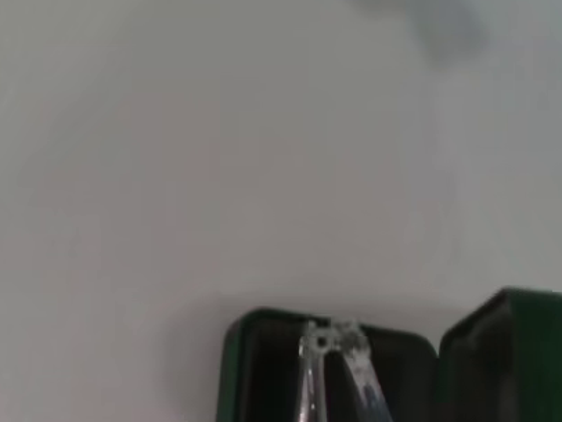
1. Any idea how far the point at <377, 127> is from the point at <361, 56> in millimeters? Use a full sentence.
In the real scene, the point at <377, 127> and the point at <361, 56> are separated by 29 mm, point to point.
2. Looking at this photo, what's the depth of the point at <468, 29> in millimeters? Use a full sentence.
From the viewpoint of this photo, the point at <468, 29> is 346 mm away.
3. Say the depth of the point at <128, 201>. Use millimeters. Use a full sentence.
The distance between the lens and the point at <128, 201> is 263 mm.
4. For the point at <361, 56> and the point at <129, 133>, whose distance to the camera is larger? Use a full sentence.
Of the point at <361, 56> and the point at <129, 133>, the one farther from the camera is the point at <361, 56>.
5. How far from the camera would you say the point at <377, 127> is in millimeters? Use a full sentence.
The point at <377, 127> lies at roughly 313 mm from the camera.
6. depth of the point at <417, 173>
Use millimeters. Use a full sentence.
From where the picture was taken, the point at <417, 173> is about 313 mm away.
